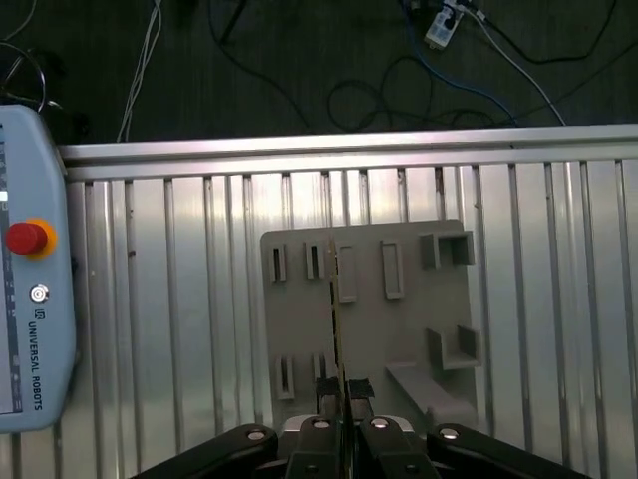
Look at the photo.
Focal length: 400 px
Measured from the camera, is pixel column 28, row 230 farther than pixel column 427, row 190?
No.
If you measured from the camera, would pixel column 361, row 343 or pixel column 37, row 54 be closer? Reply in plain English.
Out of pixel column 361, row 343 and pixel column 37, row 54, closest to the camera is pixel column 361, row 343.
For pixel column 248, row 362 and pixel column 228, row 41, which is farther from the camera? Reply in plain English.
Of pixel column 248, row 362 and pixel column 228, row 41, the one with the larger depth is pixel column 228, row 41.
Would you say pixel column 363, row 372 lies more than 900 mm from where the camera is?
No.
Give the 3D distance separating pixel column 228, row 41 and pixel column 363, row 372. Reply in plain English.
The segment joining pixel column 228, row 41 and pixel column 363, row 372 has a length of 1221 mm.
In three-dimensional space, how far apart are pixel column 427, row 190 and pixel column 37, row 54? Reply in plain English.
Measured point to point, pixel column 427, row 190 and pixel column 37, row 54 are 1381 mm apart.
